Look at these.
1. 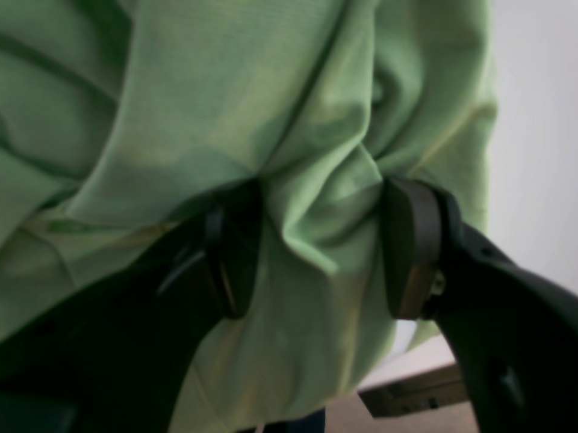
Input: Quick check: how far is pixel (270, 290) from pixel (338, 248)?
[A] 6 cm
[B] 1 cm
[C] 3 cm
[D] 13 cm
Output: [C]
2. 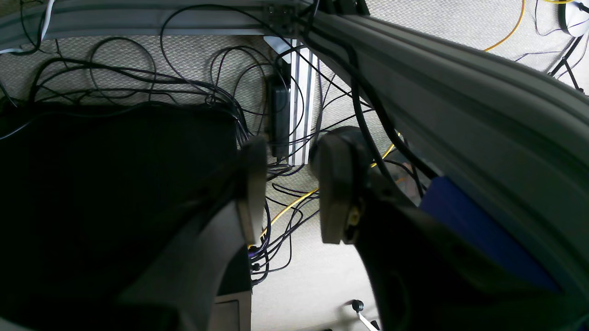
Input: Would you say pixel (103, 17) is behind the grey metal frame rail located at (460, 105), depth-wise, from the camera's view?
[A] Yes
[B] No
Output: [A]
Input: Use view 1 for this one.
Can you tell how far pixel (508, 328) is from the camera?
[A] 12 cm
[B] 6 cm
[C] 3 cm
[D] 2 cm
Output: [B]
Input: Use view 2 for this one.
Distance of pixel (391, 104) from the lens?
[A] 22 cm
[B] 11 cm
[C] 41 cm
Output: [A]
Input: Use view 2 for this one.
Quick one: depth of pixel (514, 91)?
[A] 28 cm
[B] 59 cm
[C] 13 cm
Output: [C]
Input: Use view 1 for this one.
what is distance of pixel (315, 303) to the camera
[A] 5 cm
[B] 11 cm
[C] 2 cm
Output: [B]
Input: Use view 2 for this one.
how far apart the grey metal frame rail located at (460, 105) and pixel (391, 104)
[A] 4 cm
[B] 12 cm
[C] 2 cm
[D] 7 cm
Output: [D]
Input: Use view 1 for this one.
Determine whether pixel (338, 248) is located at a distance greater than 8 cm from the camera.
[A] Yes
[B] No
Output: [A]
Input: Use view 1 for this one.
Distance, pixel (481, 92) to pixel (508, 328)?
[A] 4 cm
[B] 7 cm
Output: [B]
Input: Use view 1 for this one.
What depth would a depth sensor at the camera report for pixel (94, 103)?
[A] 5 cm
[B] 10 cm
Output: [B]
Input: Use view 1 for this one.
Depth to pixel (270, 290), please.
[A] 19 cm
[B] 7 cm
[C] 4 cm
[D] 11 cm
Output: [D]
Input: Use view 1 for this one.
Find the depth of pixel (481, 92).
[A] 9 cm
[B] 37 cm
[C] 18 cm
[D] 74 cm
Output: [A]
